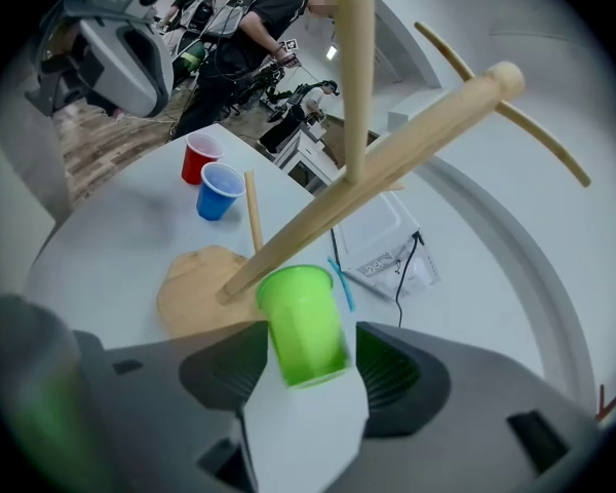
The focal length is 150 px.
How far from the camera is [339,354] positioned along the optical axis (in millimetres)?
88

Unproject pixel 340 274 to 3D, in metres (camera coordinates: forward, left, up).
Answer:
(0.457, -0.098, -0.085)

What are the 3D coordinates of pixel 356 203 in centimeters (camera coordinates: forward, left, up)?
(7.9, -2.6, 2.3)

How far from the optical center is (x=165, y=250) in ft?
0.542

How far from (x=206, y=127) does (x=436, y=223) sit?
1215 mm

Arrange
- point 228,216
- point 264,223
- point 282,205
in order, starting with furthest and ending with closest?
point 282,205 > point 264,223 > point 228,216

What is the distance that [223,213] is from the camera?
0.241 metres

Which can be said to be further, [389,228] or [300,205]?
[300,205]

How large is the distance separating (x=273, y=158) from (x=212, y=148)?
2692mm

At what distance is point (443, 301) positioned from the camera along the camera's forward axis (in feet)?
1.974

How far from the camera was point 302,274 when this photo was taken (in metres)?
0.113

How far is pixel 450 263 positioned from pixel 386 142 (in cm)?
94.0

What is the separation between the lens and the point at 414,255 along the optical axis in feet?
1.248

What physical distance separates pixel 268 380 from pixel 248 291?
0.133 metres

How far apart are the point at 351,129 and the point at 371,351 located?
0.104m

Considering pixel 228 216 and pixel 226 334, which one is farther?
pixel 228 216

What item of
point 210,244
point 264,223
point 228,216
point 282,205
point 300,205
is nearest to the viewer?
point 210,244

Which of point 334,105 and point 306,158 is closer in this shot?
point 306,158

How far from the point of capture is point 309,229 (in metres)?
0.093

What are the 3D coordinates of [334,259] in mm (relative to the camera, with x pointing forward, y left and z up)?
(490, -84, -41)

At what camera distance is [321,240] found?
19.52 inches

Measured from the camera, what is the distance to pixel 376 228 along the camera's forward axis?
1.345 feet

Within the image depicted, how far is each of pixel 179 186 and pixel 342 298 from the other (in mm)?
454
